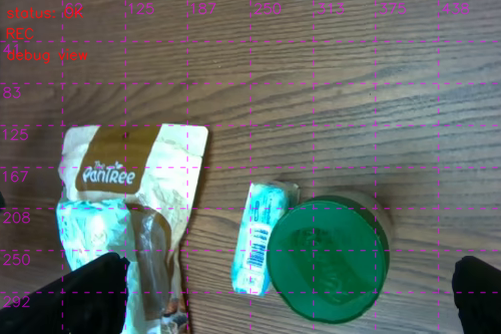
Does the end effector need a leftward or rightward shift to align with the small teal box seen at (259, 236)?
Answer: left
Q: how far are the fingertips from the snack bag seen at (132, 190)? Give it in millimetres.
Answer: 217
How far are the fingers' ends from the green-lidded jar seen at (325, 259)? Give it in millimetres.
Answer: 81
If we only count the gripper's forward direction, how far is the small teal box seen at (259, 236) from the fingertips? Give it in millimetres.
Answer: 106
